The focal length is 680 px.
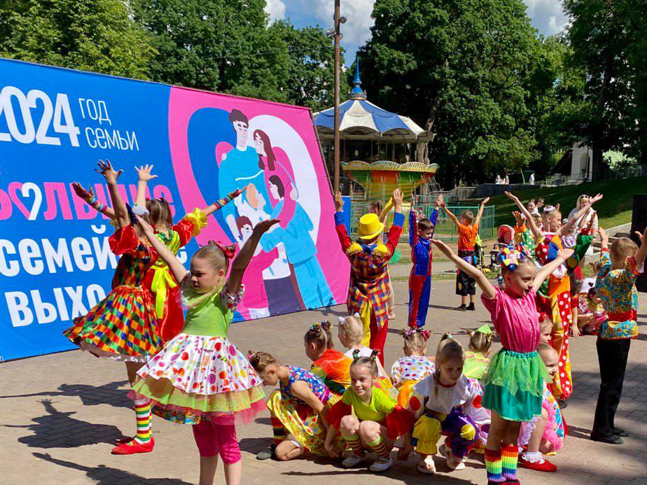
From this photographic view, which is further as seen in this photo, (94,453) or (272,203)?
(272,203)

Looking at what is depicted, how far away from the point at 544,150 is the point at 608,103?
71.0 feet

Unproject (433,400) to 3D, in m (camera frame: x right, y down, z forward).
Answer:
(0.83, 1.20, 5.08)

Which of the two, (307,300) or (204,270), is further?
(307,300)

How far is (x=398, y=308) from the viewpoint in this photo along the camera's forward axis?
1354cm

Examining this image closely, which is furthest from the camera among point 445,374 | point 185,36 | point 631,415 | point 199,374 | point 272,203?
point 185,36

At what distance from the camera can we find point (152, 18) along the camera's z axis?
47.8m

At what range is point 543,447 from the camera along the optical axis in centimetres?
548

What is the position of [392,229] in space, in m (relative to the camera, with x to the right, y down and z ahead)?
(0.78, -0.14, 7.65)

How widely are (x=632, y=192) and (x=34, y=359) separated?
1344 inches

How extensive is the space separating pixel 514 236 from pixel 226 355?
25.3 ft

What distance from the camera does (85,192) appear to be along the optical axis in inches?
225

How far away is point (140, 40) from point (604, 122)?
2906cm

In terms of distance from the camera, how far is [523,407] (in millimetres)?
4405

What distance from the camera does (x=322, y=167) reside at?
1348cm

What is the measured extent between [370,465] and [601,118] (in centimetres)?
4198

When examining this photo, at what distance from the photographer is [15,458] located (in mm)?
5570

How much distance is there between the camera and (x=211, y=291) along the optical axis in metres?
4.41

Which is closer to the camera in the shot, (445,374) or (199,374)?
(199,374)

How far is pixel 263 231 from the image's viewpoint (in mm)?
4217

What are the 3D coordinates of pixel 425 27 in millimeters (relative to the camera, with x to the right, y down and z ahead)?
(7228, -15193, 47950)

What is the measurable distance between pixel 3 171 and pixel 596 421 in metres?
7.60

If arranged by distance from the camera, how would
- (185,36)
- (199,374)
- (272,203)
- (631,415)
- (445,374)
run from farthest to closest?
(185,36)
(272,203)
(631,415)
(445,374)
(199,374)
